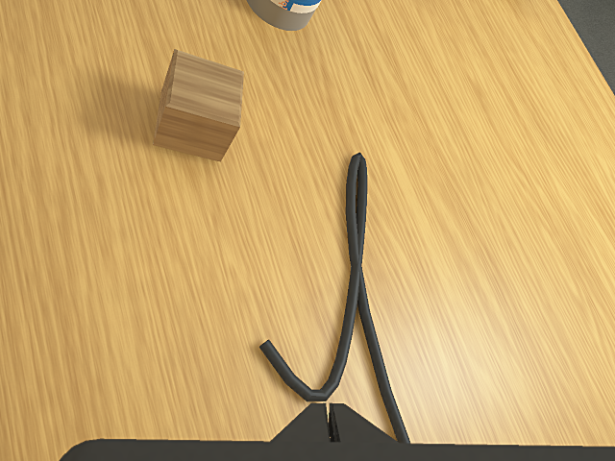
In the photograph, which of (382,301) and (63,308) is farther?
(382,301)

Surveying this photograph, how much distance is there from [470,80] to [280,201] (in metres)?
0.21

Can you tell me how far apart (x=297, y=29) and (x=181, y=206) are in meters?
0.15

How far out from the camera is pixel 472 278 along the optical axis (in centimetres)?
29.5

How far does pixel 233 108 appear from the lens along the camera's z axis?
0.23 meters

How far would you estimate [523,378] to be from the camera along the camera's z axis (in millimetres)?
280

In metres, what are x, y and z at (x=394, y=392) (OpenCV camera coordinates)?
(0.042, 0.079, 0.240)

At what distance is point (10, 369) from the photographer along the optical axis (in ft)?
0.58

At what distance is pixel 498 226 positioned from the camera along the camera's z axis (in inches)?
12.81

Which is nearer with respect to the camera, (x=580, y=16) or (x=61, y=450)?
(x=61, y=450)

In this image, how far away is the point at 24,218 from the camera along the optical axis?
199mm

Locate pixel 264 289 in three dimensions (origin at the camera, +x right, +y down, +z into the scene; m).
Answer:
(-0.020, 0.028, 0.232)

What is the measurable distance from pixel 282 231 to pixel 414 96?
6.22 inches

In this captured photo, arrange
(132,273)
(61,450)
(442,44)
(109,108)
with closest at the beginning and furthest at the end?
(61,450) → (132,273) → (109,108) → (442,44)

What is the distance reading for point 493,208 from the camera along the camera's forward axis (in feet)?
1.08

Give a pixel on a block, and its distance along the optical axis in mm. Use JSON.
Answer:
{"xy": [199, 107], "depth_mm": 217}

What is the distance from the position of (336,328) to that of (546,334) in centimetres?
14.7

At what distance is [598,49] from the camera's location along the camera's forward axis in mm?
2073
